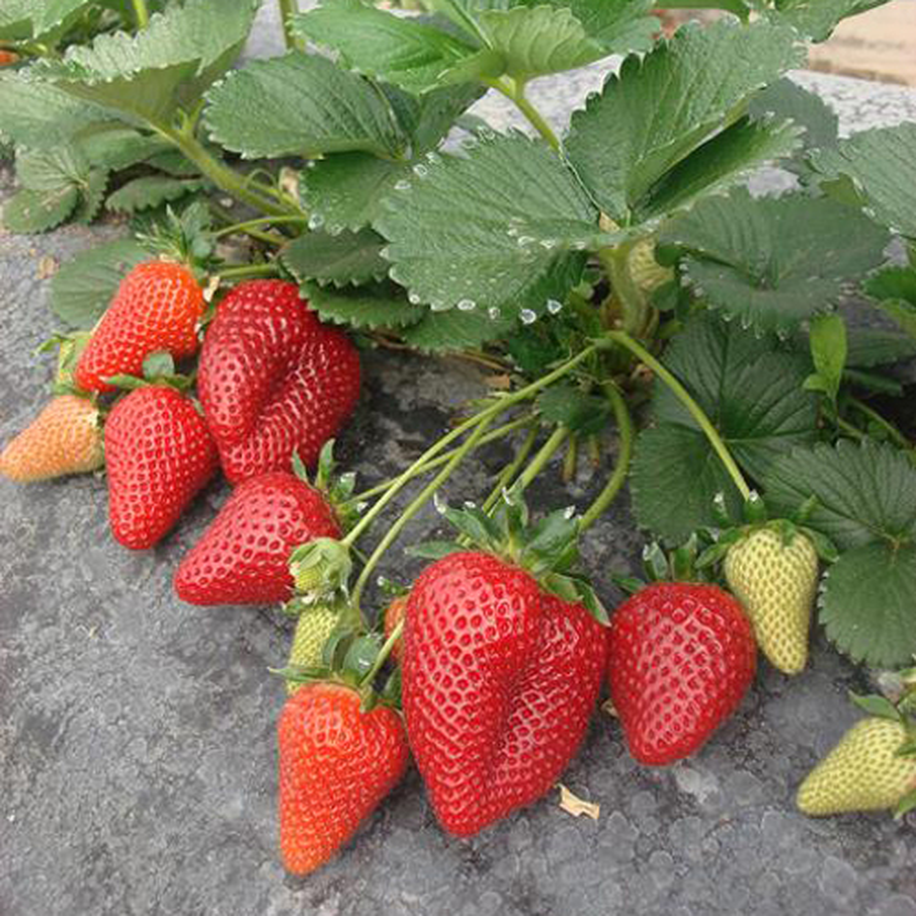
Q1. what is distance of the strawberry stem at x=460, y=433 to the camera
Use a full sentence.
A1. From the lens, the strawberry stem at x=460, y=433 is about 47.8 centimetres away.

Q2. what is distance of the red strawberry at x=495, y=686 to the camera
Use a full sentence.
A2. From the lens, the red strawberry at x=495, y=686 is about 38.6 centimetres away.

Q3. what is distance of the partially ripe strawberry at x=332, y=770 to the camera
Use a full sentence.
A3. From the lens, the partially ripe strawberry at x=332, y=770 is about 39.7 centimetres away.

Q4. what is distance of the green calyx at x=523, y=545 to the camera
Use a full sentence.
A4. From the lens, the green calyx at x=523, y=545 is about 39.7 centimetres away.

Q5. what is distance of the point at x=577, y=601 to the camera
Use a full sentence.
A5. From the lens, the point at x=577, y=601 is about 39.6 centimetres away.

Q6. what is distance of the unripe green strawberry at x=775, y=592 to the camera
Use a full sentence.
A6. From the lens, the unripe green strawberry at x=775, y=592 is about 40.4 centimetres away.

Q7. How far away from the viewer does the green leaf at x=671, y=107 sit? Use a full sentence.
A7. The camera sees the green leaf at x=671, y=107 at a depth of 40.7 centimetres.

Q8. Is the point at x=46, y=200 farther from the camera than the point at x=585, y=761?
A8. Yep

